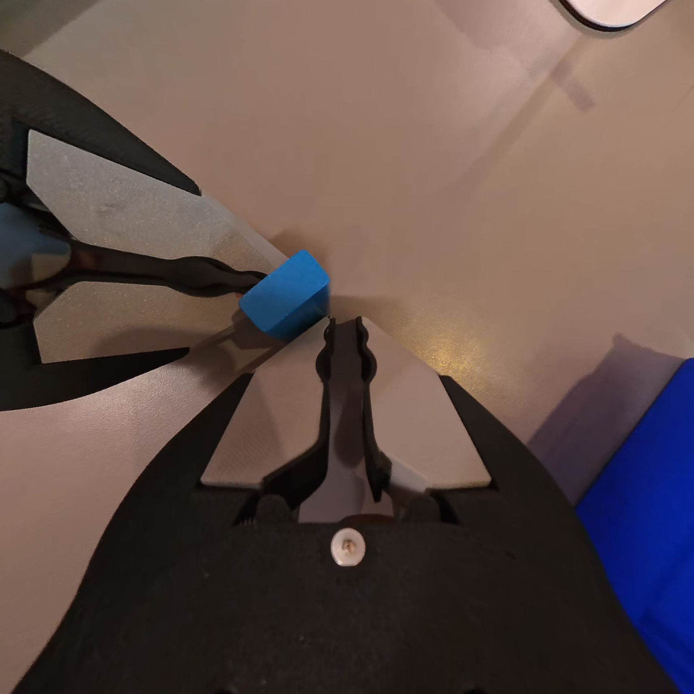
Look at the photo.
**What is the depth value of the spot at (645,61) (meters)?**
0.178 m

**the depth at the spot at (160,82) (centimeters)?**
16.2 cm

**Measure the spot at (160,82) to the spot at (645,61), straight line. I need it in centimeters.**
28.8 cm

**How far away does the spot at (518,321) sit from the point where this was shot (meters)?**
0.163 m

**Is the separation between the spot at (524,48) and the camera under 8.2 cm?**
no

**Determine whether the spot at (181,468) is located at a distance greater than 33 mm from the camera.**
yes

